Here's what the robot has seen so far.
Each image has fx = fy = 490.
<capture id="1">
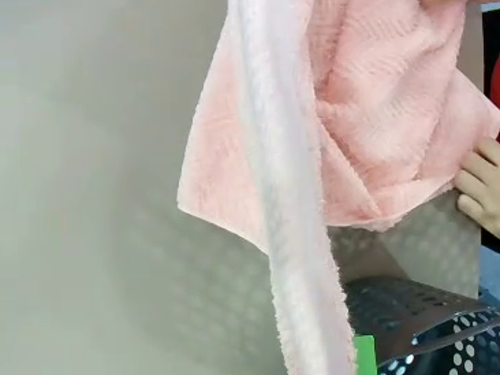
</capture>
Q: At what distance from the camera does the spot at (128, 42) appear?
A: 47.6 cm
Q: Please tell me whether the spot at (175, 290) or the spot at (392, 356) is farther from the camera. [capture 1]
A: the spot at (175, 290)
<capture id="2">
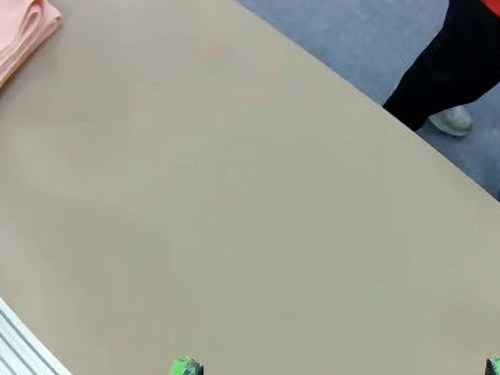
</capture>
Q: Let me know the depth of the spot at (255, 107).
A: 75.5 cm
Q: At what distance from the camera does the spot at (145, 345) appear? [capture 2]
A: 63.9 cm
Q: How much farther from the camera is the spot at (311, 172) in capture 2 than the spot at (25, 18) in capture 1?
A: 26.5 cm
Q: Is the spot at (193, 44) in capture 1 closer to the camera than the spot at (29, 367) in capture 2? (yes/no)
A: yes
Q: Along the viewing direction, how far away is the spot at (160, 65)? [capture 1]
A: 48.4 cm
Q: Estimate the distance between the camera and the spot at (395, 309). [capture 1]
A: 39.7 cm
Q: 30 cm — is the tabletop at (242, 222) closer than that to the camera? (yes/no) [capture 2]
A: no
